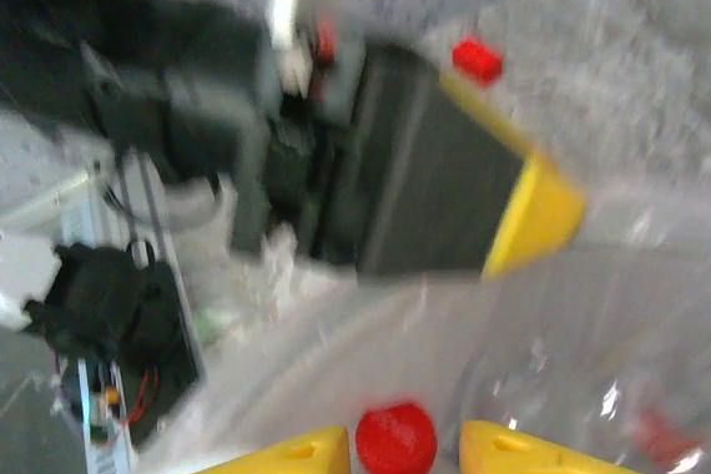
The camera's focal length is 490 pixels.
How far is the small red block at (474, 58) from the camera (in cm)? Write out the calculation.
Physical size ≈ 6.4 cm
Endpoints: (456, 46), (499, 76)
Apparent size = √((499 − 456)² + (76 − 46)²) = 52 px
Depth = focal length × physical size ÷ apparent size = 490 × 6.4 ÷ 52 = 60.3 cm
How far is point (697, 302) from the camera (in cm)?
14.4
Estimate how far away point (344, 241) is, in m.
0.144
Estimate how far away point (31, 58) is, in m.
0.141
